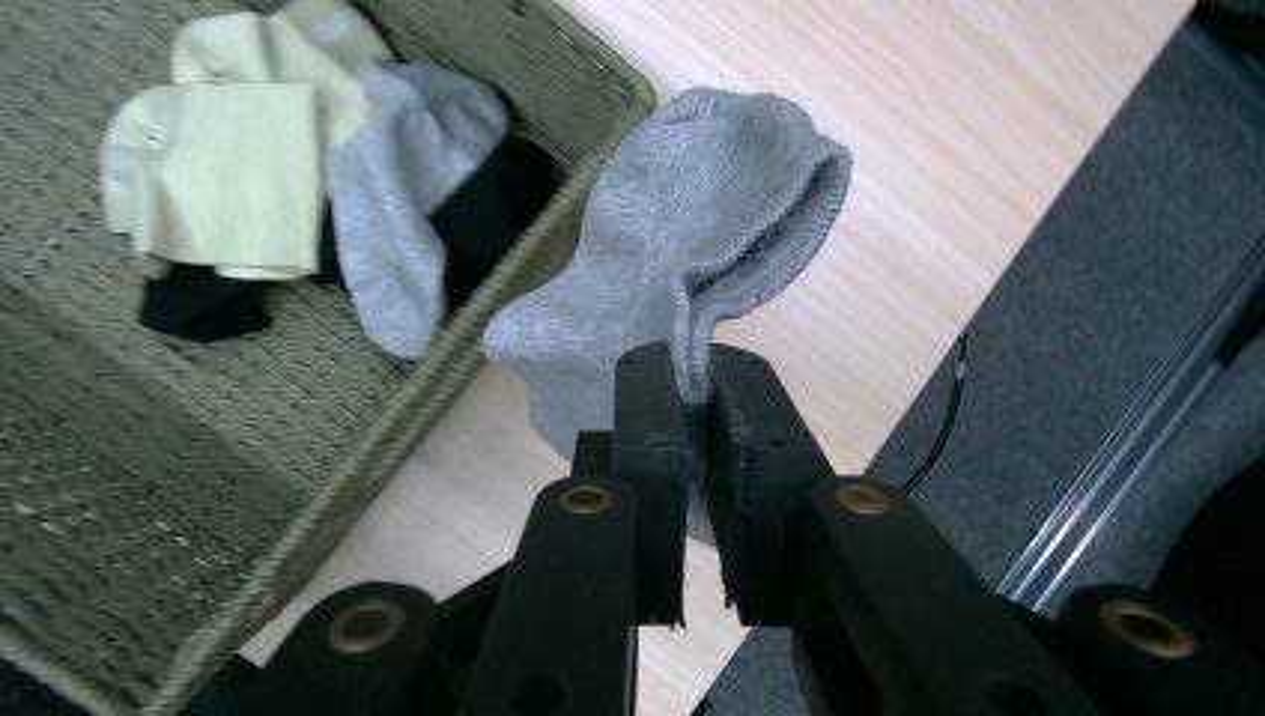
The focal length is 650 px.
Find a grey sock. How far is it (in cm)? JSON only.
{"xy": [434, 132], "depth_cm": 28.2}
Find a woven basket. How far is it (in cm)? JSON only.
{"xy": [198, 457], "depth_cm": 30.5}
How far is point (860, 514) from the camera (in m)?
0.069
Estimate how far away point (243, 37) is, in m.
0.274
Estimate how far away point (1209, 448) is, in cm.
105.3
